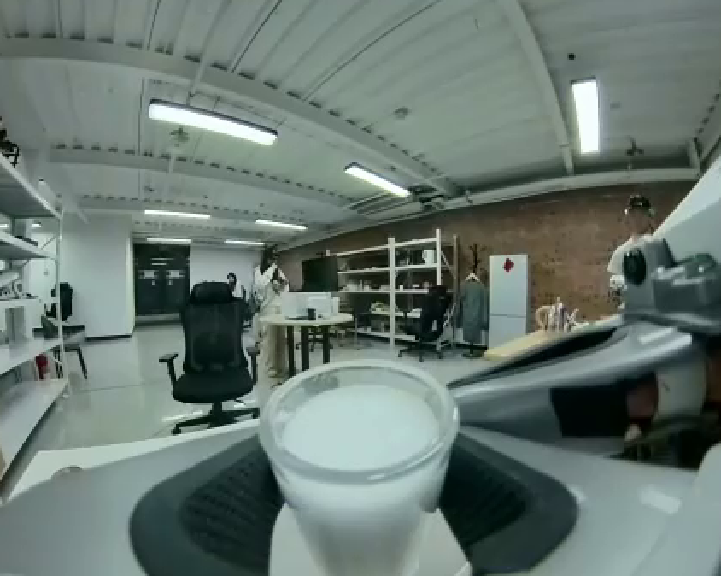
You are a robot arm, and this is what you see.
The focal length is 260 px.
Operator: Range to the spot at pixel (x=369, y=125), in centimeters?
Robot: approx. 193.9 cm
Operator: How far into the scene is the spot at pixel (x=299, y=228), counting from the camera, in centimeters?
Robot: approx. 429.1 cm
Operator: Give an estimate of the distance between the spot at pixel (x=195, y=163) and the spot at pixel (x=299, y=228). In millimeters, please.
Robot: approx. 2102 mm
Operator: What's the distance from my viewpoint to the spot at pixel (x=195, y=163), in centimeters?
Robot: approx. 233.4 cm
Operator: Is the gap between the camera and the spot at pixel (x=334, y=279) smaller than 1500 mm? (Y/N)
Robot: N
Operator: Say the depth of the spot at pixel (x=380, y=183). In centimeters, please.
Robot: approx. 245.1 cm
